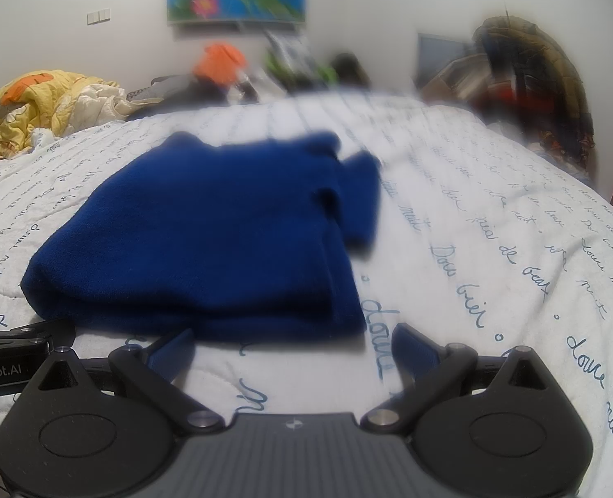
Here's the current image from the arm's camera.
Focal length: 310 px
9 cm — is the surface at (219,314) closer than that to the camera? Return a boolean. False
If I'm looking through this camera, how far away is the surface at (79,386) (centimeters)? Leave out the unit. 6
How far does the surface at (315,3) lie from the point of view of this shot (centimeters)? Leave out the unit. 214
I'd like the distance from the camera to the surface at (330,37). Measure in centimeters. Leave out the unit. 236
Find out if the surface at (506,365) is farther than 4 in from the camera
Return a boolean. False
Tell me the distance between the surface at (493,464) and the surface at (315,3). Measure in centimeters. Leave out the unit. 310
